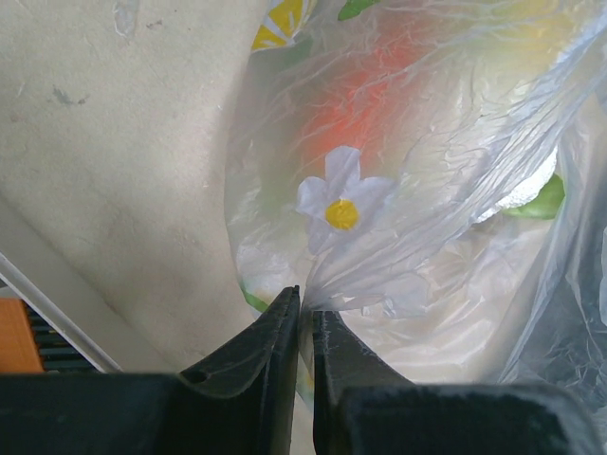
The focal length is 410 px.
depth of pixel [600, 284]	230 millimeters.
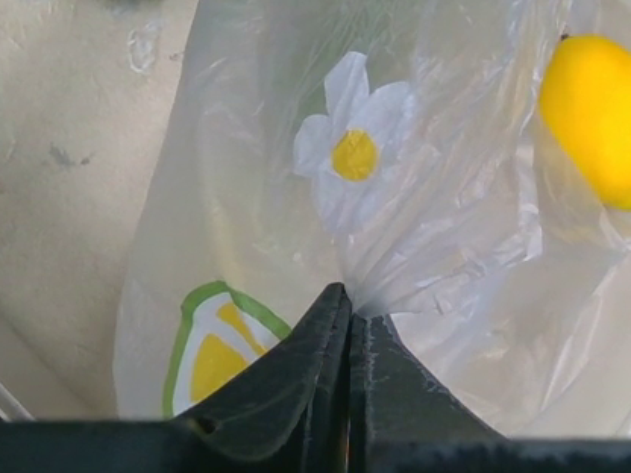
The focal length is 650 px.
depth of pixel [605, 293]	303 millimeters.
